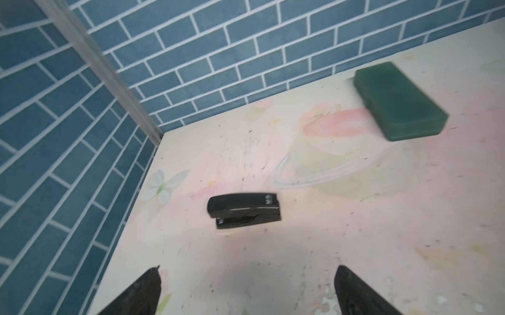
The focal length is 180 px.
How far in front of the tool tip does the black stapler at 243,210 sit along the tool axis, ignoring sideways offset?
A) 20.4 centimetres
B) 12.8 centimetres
B)
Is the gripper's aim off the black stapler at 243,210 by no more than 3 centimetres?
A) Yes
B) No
B)
